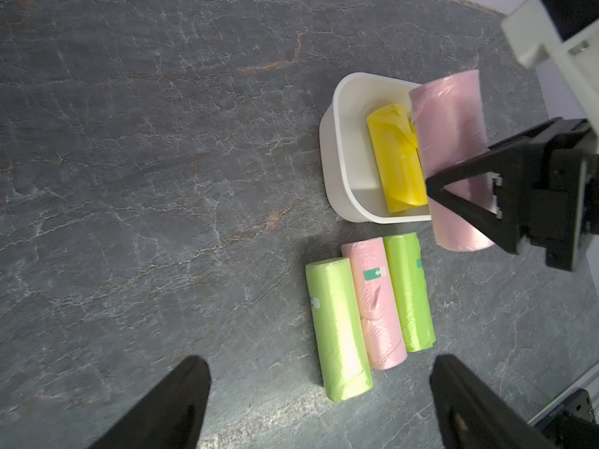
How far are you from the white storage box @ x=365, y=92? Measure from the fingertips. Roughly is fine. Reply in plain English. Straight-line range from the fingertips to the white storage box @ x=365, y=92: 0.32 metres.
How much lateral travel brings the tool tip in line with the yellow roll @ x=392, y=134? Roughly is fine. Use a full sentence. Taken left-right from the claw, the yellow roll @ x=392, y=134 is located 0.10 metres to the right.
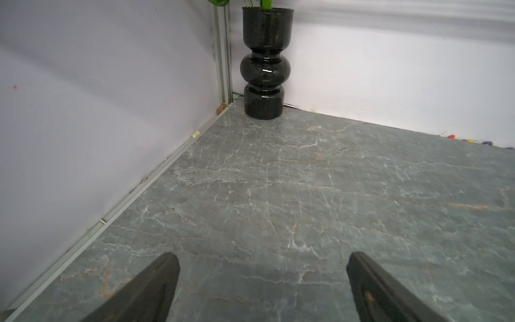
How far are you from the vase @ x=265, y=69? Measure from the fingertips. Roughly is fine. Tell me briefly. Straight-line range from the fingertips to the vase @ x=265, y=69: 0.32 metres.
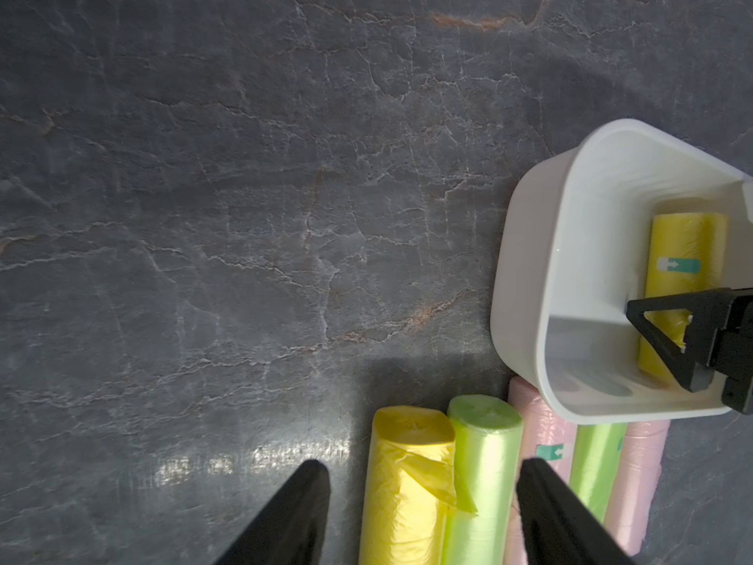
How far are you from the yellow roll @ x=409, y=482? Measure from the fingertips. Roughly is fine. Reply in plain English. Straight-line range from the fingertips to the yellow roll @ x=409, y=482: 0.10 metres.
